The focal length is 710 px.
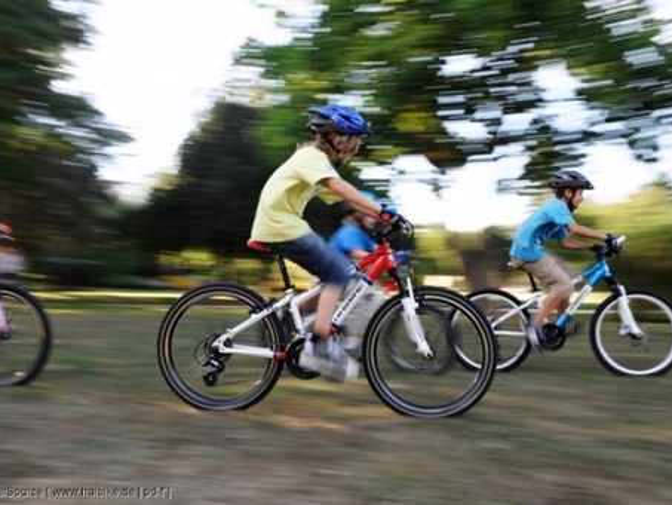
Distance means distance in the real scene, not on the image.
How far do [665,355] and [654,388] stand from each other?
529mm

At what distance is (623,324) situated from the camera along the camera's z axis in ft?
17.6

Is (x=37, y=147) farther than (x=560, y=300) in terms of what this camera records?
Yes

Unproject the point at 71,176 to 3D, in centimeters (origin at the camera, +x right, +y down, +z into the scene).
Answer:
(-332, -96, 893)

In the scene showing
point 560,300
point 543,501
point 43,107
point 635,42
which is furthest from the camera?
point 43,107

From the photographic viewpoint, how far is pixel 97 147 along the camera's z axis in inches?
343

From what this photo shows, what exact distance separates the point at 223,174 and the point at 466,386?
5.53 m

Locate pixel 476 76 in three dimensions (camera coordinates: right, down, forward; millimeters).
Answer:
(1379, -1720, 6941)

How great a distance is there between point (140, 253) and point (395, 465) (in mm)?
6812

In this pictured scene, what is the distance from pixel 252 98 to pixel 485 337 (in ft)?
15.3

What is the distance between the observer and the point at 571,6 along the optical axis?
254 inches

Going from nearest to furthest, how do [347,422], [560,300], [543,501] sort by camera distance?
[543,501]
[347,422]
[560,300]

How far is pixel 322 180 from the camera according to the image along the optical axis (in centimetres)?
391

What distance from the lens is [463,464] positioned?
3.26m

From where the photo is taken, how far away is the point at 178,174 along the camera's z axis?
9.11 m

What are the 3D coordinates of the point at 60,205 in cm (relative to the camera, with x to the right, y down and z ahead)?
(-356, -60, 916)

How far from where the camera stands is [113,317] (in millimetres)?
8133

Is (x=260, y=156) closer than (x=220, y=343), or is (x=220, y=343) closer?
(x=220, y=343)

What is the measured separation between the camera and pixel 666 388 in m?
4.90

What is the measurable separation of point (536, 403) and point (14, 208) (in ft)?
22.8

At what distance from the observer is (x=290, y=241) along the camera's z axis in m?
4.00

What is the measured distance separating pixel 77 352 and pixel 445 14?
14.6 feet

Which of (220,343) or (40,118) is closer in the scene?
(220,343)
